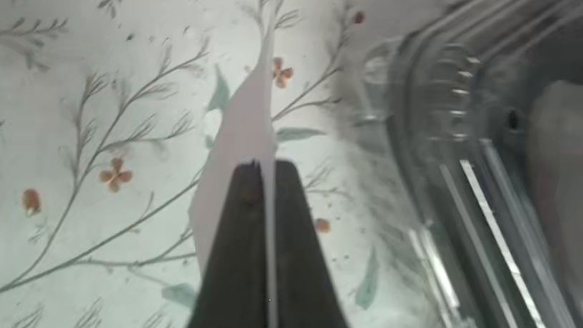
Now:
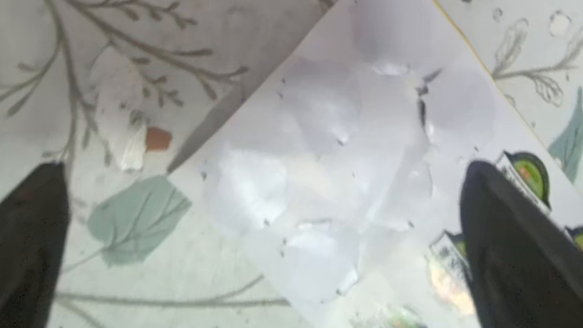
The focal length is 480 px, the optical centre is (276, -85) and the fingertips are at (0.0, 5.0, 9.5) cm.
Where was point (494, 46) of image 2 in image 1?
[155, 58]
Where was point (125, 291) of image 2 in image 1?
out of view
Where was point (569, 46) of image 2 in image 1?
[200, 42]
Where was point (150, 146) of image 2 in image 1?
out of view
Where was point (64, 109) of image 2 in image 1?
out of view
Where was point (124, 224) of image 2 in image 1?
out of view
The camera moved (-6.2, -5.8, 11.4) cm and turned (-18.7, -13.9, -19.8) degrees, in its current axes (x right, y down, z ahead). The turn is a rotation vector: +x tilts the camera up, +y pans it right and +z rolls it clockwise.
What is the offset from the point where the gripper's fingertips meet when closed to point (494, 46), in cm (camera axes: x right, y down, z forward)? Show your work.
Match in image 1: (155, 58)
Lens distortion: small
Corrected for the turn = (155, 58) rotated by (18.7, 13.9, 19.8) degrees = (262, -129)
Parallax in x = 262 - 494 = -232 px
Pixels from centre = 262 - 276 = -14 px
Depth = (focal length * move right - pixels from centre * move ahead) / parallax = (480 * (-6.2) - (-14) * 11.4) / (-232) = (-2976 - (-159.6)) / (-232) = -2816.4 / (-232) = 12.1 cm
Right of the camera ~ 5.6 cm
Down from the camera ~ 3.1 cm
From the fingertips = (right, down, depth) - fingertips = (5.6, 3.1, 12.1) - (0.0, 5.0, 9.5) = (5.6, -1.9, 2.6) cm
Would the fingertips close on that exact spot? no
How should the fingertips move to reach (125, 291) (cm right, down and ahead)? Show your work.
Match in image 1: out of view, so can't triangulate
Depth by eye ~ 11.3 cm
Right of the camera ~ -3.5 cm
Down from the camera ~ 8.3 cm
From the fingertips = (right, down, depth) - fingertips = (-3.5, 8.3, 11.3) - (0.0, 5.0, 9.5) = (-3.5, 3.3, 1.8) cm
Would the fingertips close on that exact spot? no
